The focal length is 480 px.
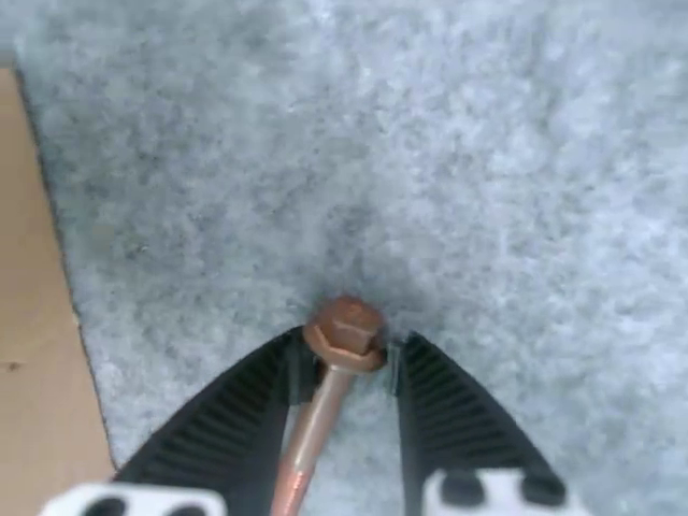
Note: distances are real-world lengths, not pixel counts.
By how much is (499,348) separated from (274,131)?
75mm

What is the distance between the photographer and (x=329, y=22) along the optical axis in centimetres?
10.2

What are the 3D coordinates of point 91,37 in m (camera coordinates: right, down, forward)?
(-0.056, -0.050, 0.110)

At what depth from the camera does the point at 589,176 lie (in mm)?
105

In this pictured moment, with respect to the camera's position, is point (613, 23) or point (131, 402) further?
point (131, 402)

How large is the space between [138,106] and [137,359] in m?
0.067

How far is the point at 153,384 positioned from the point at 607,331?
0.119 meters

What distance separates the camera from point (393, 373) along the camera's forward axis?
109mm

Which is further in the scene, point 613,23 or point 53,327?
point 53,327

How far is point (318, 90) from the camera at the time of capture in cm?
10.6

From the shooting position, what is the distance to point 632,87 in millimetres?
99

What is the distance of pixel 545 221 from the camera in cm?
10.9

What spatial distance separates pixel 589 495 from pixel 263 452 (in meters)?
0.092

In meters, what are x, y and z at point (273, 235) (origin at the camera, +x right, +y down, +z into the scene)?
(-0.017, -0.005, 0.118)

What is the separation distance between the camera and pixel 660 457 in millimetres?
123

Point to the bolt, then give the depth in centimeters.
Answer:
(344, 332), 10.7 centimeters

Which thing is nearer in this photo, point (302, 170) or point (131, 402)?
point (302, 170)

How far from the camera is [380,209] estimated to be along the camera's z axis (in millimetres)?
112
